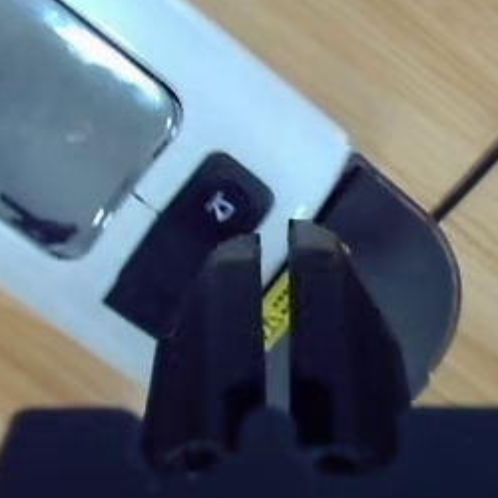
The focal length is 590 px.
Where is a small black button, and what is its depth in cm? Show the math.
Location: (224, 202)
Edges: (127, 318), (249, 171)
Size in pixels = √((249 - 127)² + (318 - 171)²) = 191 px
True size ≈ 4.8 cm
Depth = focal length · true size / size in pixels = 590 · 4.8 / 191 = 14.8 cm
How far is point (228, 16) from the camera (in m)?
0.353
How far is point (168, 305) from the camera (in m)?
0.149
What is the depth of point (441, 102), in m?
0.364
